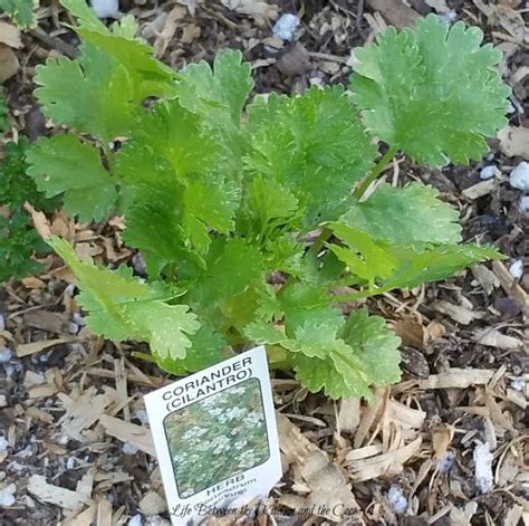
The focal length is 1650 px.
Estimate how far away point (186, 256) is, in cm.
37.1
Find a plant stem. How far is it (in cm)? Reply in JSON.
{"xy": [361, 294], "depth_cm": 37.4}
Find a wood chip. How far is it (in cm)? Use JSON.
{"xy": [317, 474], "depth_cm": 39.2}
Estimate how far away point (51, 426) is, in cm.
39.7
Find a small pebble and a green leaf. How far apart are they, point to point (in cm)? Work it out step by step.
Small pebble: at (483, 467), depth: about 39.8 cm
Green leaf: at (401, 259), depth: about 36.1 cm
Difference across the image: about 5.5 cm
Depth difference = 39.8 - 36.1 = 3.7 cm
Total distance = sqrt(difference across the image^2 + depth difference^2) = sqrt(5.5^2 + 3.7^2) = 6.6 cm
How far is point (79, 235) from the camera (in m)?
0.420
